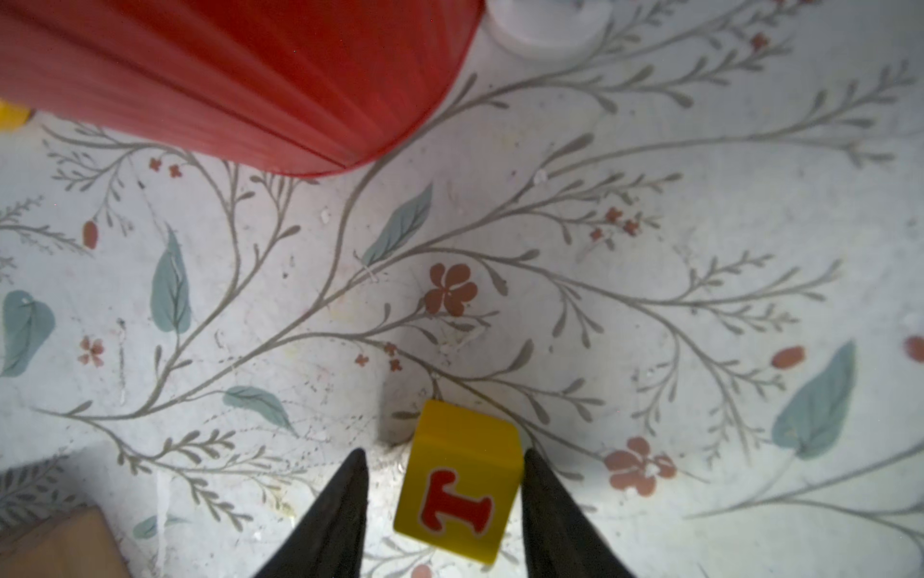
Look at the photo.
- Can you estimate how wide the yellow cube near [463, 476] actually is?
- Approximately 2.8 cm.
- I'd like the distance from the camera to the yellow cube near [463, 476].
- Approximately 8.2 cm.
